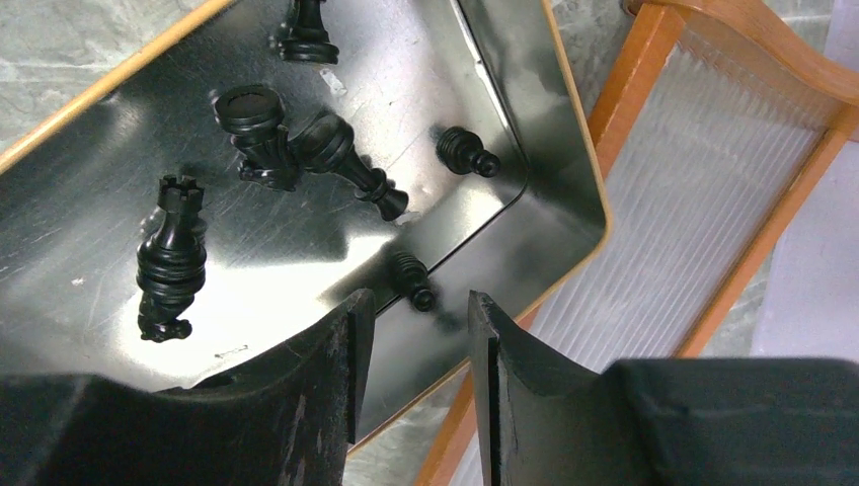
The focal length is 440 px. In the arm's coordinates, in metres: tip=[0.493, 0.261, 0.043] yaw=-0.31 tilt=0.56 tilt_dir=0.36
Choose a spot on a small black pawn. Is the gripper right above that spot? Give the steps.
Small black pawn: at (411, 280)
Where the gripper would land: (390, 254)
Error right in the image ≈ 0.005 m
Error up in the image ≈ -0.008 m
Image right, in the arm's axes = (cos(yaw), sin(yaw)) = (cos(-0.31), sin(-0.31)) = (0.952, -0.305)
Image up, in the arm's axes = (-sin(yaw), cos(yaw)) = (0.305, 0.952)
Move = error right · image right + error up · image up = 0.005 · (0.952, -0.305) + (-0.008) · (0.305, 0.952) = (0.002, -0.009) m
New position = tip + move = (0.493, 0.261) + (0.002, -0.009) = (0.495, 0.252) m
Distance to move = √(0.002² + (-0.009)²) = 0.009 m
Lined up (within 0.02 m)? 0.009 < 0.02, so yes
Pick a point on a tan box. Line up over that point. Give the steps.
Tan box: at (568, 171)
Where the gripper would land: (390, 254)
Error right in the image ≈ 0.053 m
Error up in the image ≈ 0.037 m
Image right, in the arm's axes = (cos(yaw), sin(yaw)) = (cos(-0.31), sin(-0.31)) = (0.952, -0.305)
Image up, in the arm's axes = (-sin(yaw), cos(yaw)) = (0.305, 0.952)
Move = error right · image right + error up · image up = 0.053 · (0.952, -0.305) + 0.037 · (0.305, 0.952) = (0.062, 0.019) m
New position = tip + move = (0.493, 0.261) + (0.062, 0.019) = (0.555, 0.280) m
Distance to move = √(0.062² + 0.019²) = 0.065 m
Lined up before the move (within 0.02 m)? 0.065 ≥ 0.02, so no
